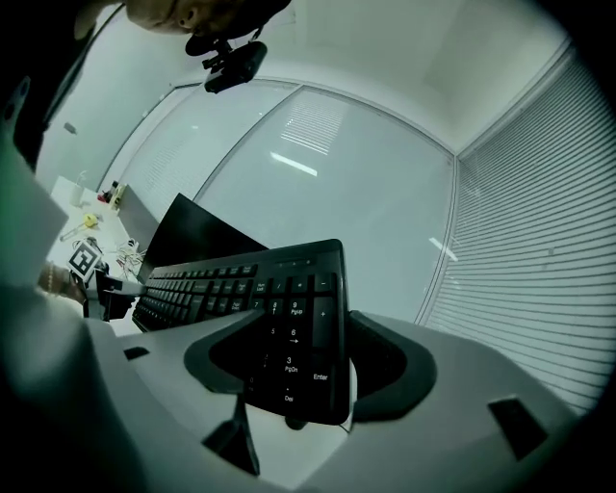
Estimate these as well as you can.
Operator: Between the spot at pixel [397, 163] and the spot at pixel [250, 165], how far is it (centimetres)?
Robot: roughly 79.1 centimetres
Operator: Does the spot at pixel [274, 212] fall at a range of less than 50 centimetres from the camera? True or false?
Robot: false
Operator: How much distance separates the camera from the spot at pixel [374, 289] (centimetres)?
Robot: roughly 56.4 centimetres
Operator: How far is the spot at pixel [298, 194] from me, looking through this camera (centimetres)?
Robot: roughly 64.3 centimetres
Operator: How long would a straight line from the spot at pixel [274, 212] to the spot at pixel [414, 211] be (centimetres)?
Robot: roughly 67.1 centimetres
Operator: Distance of the spot at pixel [414, 211] from the lens (centimetres)?
Robot: roughly 61.6 centimetres
Operator: depth from camera for the spot at pixel [397, 163]
Give it in centimetres.
Robot: roughly 66.5 centimetres
Operator: How far off is the spot at pixel [386, 139] from whoever took this picture (centimetres)?
Robot: roughly 69.7 centimetres
